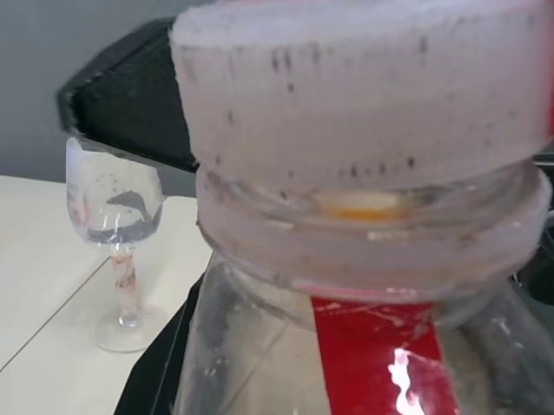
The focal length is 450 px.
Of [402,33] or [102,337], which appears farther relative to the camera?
[102,337]

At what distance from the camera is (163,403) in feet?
0.205

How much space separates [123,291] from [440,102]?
36.6 cm

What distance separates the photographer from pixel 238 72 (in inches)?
2.81

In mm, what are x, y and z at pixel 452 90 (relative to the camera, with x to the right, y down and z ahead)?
(25, -17, 64)

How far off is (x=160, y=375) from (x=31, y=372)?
0.344 meters

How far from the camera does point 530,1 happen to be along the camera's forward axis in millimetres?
63

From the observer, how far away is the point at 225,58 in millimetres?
72

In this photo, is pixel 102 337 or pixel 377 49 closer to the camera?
pixel 377 49

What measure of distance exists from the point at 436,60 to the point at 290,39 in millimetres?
21

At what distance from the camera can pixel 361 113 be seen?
6.6 centimetres

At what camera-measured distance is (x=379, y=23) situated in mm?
62

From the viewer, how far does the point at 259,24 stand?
0.228ft

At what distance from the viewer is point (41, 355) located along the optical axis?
0.362 metres

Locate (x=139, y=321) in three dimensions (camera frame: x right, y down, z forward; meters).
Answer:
(-0.123, 0.102, 0.402)

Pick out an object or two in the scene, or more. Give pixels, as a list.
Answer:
- wine glass (117, 243)
